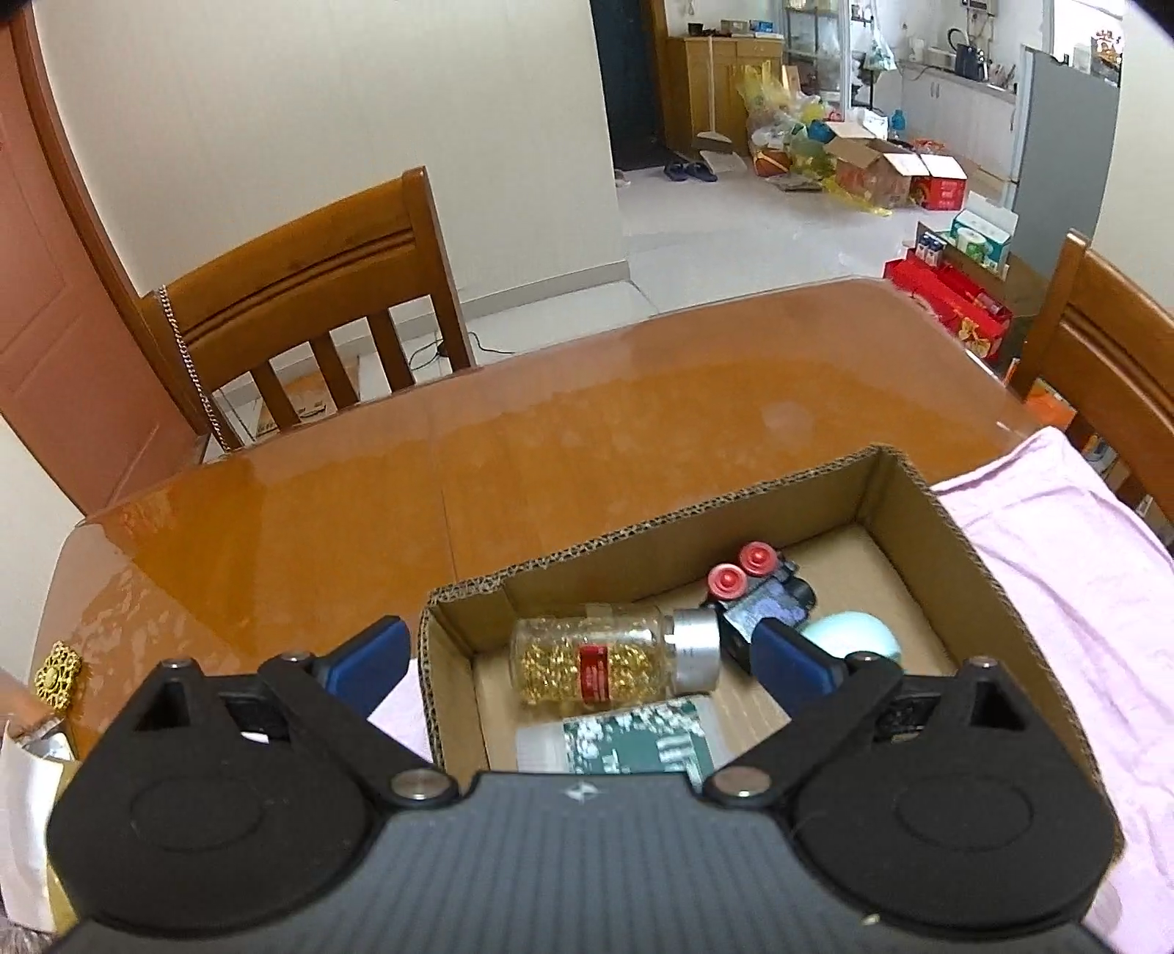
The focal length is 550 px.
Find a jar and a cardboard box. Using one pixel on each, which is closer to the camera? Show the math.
Jar: at (601, 657), depth ≈ 22.4 cm
Cardboard box: at (939, 190), depth ≈ 227.2 cm
Compare the depths: 22.4 < 227.2
Closer: jar
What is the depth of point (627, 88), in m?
2.937
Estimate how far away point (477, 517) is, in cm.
35.4
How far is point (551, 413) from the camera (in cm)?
41.0
